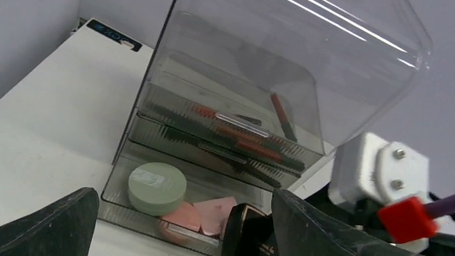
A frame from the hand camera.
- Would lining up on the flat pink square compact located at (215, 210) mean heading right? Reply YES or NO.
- YES
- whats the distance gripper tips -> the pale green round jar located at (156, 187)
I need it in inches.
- 11.4 inches
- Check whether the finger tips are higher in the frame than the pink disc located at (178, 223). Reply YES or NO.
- YES
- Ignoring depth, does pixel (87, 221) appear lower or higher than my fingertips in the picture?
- lower
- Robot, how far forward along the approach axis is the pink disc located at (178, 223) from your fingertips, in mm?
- 131 millimeters
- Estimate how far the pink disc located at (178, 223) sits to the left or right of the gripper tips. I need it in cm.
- 1.7 centimeters to the left
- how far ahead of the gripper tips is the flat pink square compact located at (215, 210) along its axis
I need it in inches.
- 6.6 inches
